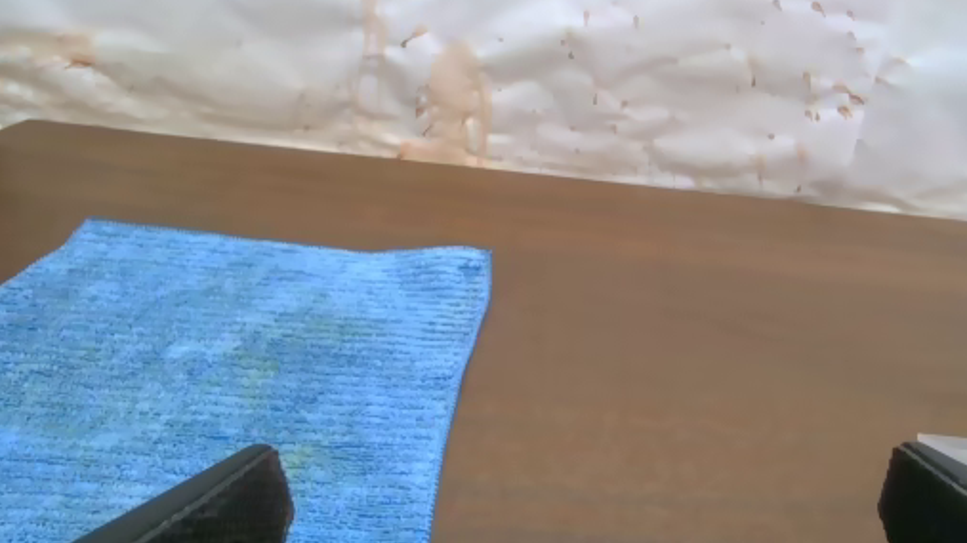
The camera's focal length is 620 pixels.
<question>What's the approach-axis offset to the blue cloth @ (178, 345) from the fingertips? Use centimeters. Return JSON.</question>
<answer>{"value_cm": 20.2}</answer>
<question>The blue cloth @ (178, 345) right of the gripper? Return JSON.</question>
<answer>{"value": false}</answer>
